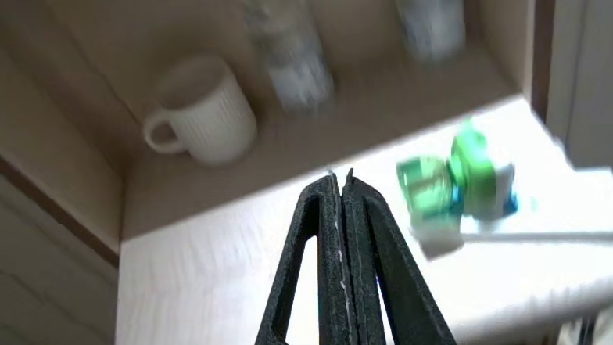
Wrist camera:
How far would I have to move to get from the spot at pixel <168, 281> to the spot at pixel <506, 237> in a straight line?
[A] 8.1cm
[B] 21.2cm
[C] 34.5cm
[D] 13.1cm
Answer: C
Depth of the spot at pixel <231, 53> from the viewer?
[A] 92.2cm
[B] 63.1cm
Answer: B
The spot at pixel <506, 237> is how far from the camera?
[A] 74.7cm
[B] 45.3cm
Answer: B
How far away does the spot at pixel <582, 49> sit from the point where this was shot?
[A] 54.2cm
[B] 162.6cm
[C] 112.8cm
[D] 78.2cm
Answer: D
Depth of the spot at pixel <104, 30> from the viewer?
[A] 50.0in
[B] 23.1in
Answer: B
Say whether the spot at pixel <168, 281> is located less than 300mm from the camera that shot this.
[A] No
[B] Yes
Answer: A
